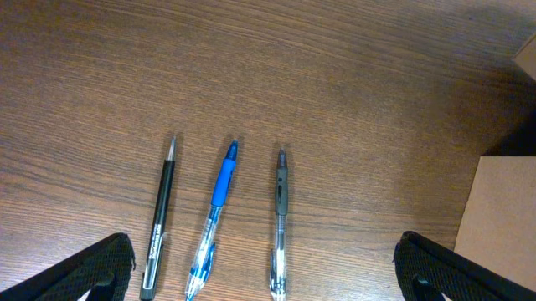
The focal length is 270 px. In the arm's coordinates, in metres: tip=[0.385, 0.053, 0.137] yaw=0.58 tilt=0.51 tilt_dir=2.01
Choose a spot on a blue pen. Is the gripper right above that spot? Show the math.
Blue pen: pixel (213, 219)
Going straight down, the gripper lands at: (254, 197)
Error right in the picture ≈ -0.035 m
Error up in the picture ≈ -0.018 m
Picture right, in the arm's axes = (cos(yaw), sin(yaw)) = (cos(0.58), sin(0.58)) = (0.836, 0.548)
Picture up, in the arm's axes = (-sin(yaw), cos(yaw)) = (-0.548, 0.836)
Move = error right × picture right + error up × picture up = -0.035 × (0.836, 0.548) + (-0.018) × (-0.548, 0.836) = (-0.019, -0.034) m
Target = tip + move = (0.385, 0.053) + (-0.019, -0.034) = (0.366, 0.019) m
Distance to move = √((-0.019)² + (-0.034)²) = 0.039 m
Lined up (within 0.02 m)? 0.039 ≥ 0.02, so no
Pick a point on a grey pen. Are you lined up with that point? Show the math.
Grey pen: pixel (280, 225)
Going straight down, the gripper lands at: (254, 197)
Error right in the picture ≈ 0.024 m
Error up in the picture ≈ -0.024 m
Picture right, in the arm's axes = (cos(yaw), sin(yaw)) = (cos(0.58), sin(0.58)) = (0.836, 0.548)
Picture up, in the arm's axes = (-sin(yaw), cos(yaw)) = (-0.548, 0.836)
Move = error right × picture right + error up × picture up = 0.024 × (0.836, 0.548) + (-0.024) × (-0.548, 0.836) = (0.033, -0.007) m
Target = tip + move = (0.385, 0.053) + (0.033, -0.007) = (0.418, 0.046) m
Distance to move = √(0.033² + (-0.007)²) = 0.034 m
Lined up (within 0.02 m)? 0.034 ≥ 0.02, so no
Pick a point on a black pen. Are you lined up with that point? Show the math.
Black pen: pixel (162, 219)
Going straight down, the gripper lands at: (254, 197)
Error right in the picture ≈ -0.076 m
Error up in the picture ≈ -0.017 m
Picture right, in the arm's axes = (cos(yaw), sin(yaw)) = (cos(0.58), sin(0.58)) = (0.836, 0.548)
Picture up, in the arm's axes = (-sin(yaw), cos(yaw)) = (-0.548, 0.836)
Move = error right × picture right + error up × picture up = -0.076 × (0.836, 0.548) + (-0.017) × (-0.548, 0.836) = (-0.054, -0.056) m
Target = tip + move = (0.385, 0.053) + (-0.054, -0.056) = (0.331, -0.003) m
Distance to move = √((-0.054)² + (-0.056)²) = 0.078 m
Lined up (within 0.02 m)? 0.078 ≥ 0.02, so no
